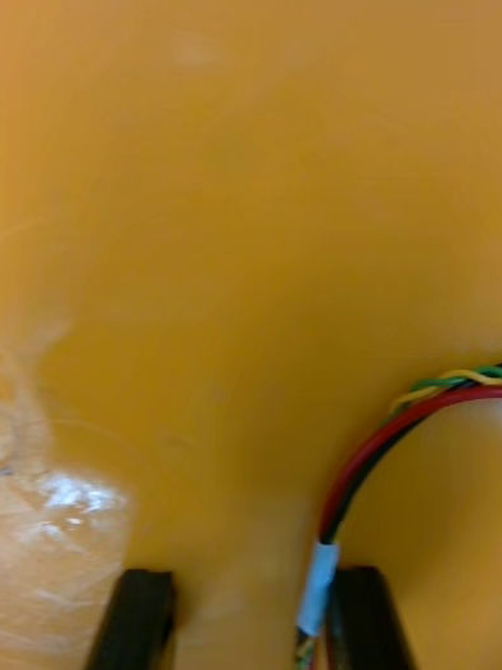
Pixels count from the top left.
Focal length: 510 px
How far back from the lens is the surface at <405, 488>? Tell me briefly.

I'd estimate 0.084 metres.

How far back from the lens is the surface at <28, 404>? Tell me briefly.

I'd estimate 0.077 metres.

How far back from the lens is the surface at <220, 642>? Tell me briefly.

I'd estimate 0.097 metres.

